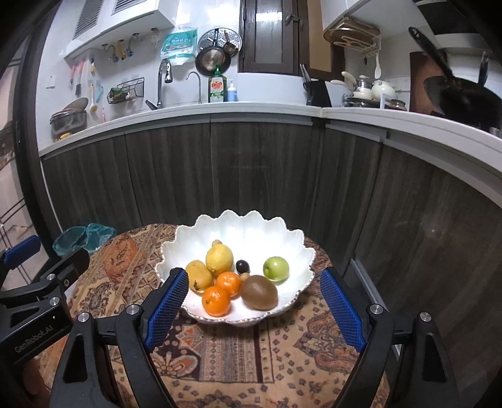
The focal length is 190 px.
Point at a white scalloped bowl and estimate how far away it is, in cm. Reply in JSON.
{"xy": [282, 237], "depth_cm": 41.0}
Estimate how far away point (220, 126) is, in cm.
67.6
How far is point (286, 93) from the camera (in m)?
1.060
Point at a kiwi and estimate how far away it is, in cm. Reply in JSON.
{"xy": [260, 293], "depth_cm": 27.8}
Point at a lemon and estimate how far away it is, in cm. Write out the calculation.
Position in the image: (219, 260)
Opposite edges: (205, 264), (232, 254)
Apparent size = √((232 − 205)² + (264 − 254)²) = 29 px
Real size ≈ 5.3 cm
Distance = focal length × real size ÷ apparent size = 190 × 5.3 ÷ 29 = 34.7 cm
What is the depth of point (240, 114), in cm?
65.7
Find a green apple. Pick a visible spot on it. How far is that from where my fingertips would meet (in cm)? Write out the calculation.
Where the fingertips would meet: at (255, 269), depth ≈ 12.9 cm
Green apple: at (276, 267), depth ≈ 33.3 cm
Forward = object depth − fingertip depth = 33.3 − 12.9 = 20.4 cm
Right of the fingertips ≈ 3.8 cm
Down from the fingertips ≈ 5.5 cm
Total distance = √(forward² + right² + down²) = √(20.4² + 3.8² + 5.5²) = 21.5 cm
